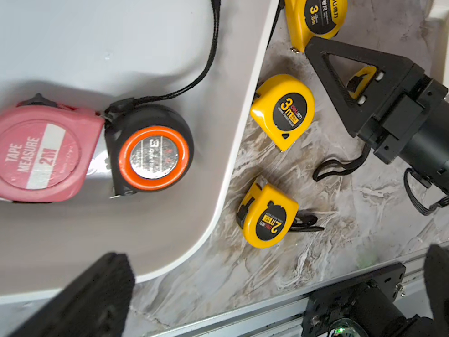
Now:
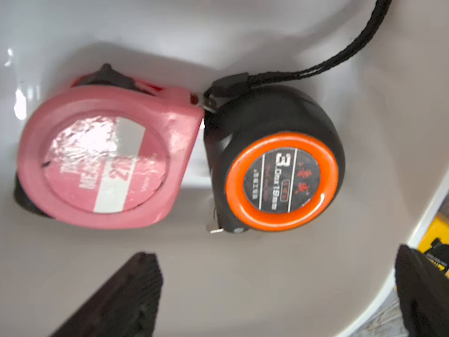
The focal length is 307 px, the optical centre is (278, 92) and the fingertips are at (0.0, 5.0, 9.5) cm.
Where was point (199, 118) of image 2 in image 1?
[101, 124]
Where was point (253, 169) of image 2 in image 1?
[136, 150]
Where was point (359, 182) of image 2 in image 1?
[207, 158]
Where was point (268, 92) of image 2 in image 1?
[146, 108]
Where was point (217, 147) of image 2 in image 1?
[112, 138]
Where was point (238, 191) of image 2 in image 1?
[127, 165]
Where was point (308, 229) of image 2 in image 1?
[173, 189]
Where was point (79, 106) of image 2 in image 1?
[20, 117]
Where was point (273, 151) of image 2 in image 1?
[147, 138]
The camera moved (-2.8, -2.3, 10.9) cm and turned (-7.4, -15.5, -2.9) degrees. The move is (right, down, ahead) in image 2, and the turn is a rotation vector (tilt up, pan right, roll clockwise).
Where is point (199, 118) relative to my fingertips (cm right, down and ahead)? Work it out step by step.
Match in image 1: (101, 124)
Lens distortion: small, but non-square pixels can throw off triangulation
Estimated depth ~ 11.9 cm
Right of the camera = (x - centre x) * depth / focal length = (199 - 278) * 11.9 / 307 = -3.1 cm
Down from the camera = (y - centre y) * depth / focal length = (118 - 92) * 11.9 / 307 = 1.0 cm
From the fingertips = (right, down, depth) - fingertips = (-3.1, 1.0, 11.9) - (0.0, 5.0, 9.5) = (-3.1, -4.0, 2.4) cm
Would closing now pinch that exact spot? no
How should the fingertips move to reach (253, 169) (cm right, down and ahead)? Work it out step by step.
Match in image 1: (136, 150)
Lens distortion: small
Without the rotation = (136, 150) rotated by (7.4, 15.5, 2.9) degrees = (227, 102)
Shift in y = 102 - 169 = -67 px
Pixels from centre = 102 - 92 = 10 px
Depth = (focal length * move down - pixels from centre * move ahead) / shift = (307 * (-2.3) - 10 * 10.9) / (-67) = (-706.1 - 109) / (-67) = -815.1 / (-67) = 12.2 cm
Right of the camera ~ -1.0 cm
Down from the camera ~ 2.9 cm
From the fingertips = (right, down, depth) - fingertips = (-1.0, 2.9, 12.2) - (0.0, 5.0, 9.5) = (-1.0, -2.1, 2.7) cm
Would closing now pinch that exact spot? no
